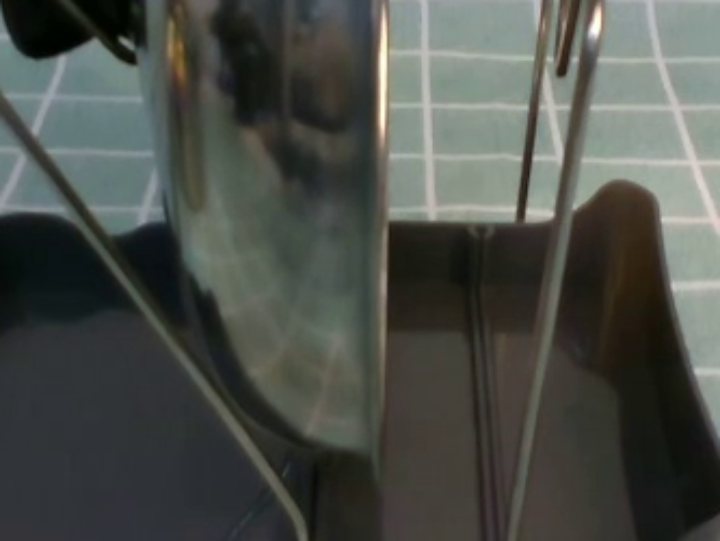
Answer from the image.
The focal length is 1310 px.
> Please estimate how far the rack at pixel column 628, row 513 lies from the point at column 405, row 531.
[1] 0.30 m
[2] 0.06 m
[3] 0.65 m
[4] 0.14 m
[2]
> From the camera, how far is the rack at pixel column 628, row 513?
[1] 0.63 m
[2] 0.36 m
[2]
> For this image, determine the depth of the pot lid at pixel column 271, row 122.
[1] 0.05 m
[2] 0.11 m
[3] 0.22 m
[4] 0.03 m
[3]
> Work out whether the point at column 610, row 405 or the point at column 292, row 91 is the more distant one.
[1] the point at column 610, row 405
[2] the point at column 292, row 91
[1]
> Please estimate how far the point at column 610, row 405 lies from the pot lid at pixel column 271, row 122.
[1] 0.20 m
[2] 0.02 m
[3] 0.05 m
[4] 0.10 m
[1]
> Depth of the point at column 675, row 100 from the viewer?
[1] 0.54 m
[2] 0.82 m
[1]
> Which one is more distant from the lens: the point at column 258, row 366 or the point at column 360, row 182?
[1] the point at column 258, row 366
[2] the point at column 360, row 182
[1]
